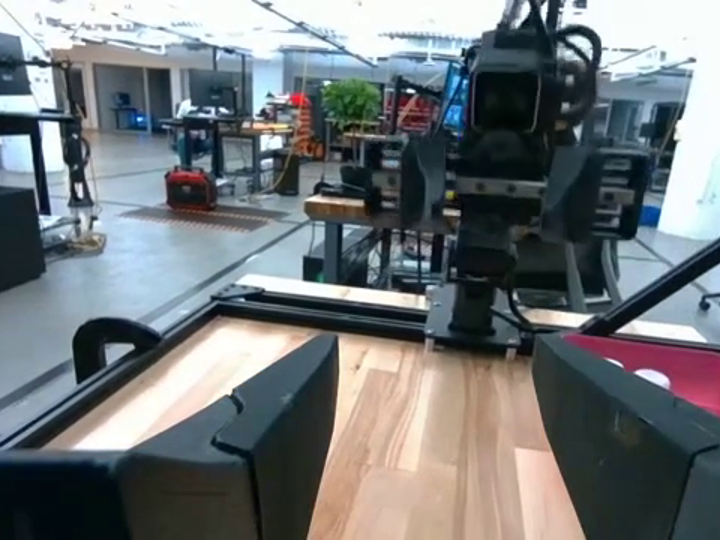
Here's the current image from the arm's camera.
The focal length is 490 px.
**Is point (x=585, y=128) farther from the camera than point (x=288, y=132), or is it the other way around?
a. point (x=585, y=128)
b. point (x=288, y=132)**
b

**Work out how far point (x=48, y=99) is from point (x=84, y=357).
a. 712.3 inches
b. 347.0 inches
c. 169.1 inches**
c

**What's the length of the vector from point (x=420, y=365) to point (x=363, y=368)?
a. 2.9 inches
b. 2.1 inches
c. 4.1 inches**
a

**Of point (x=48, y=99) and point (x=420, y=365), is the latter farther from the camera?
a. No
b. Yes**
a

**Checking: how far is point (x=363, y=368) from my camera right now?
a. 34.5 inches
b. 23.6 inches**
b

